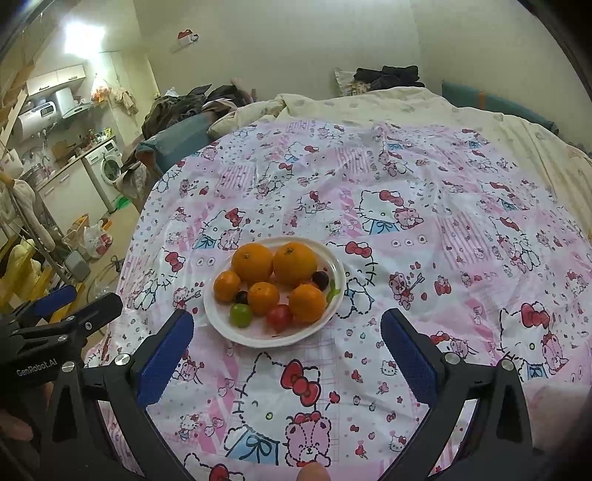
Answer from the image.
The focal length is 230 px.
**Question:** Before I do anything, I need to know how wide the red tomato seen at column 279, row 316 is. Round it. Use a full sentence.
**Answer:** From the image, the width of the red tomato seen at column 279, row 316 is estimated at 3 cm.

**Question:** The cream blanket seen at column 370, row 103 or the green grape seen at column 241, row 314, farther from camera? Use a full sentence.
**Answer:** As for the cream blanket seen at column 370, row 103 and the green grape seen at column 241, row 314, the farther away is the cream blanket.

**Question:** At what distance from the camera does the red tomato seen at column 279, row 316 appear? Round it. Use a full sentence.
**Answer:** From the lens, the red tomato seen at column 279, row 316 is about 27 cm away.

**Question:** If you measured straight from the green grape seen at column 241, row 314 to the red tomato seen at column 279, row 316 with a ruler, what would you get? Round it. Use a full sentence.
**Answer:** As the crow flies, the green grape seen at column 241, row 314 to the red tomato seen at column 279, row 316 is 5 cm.

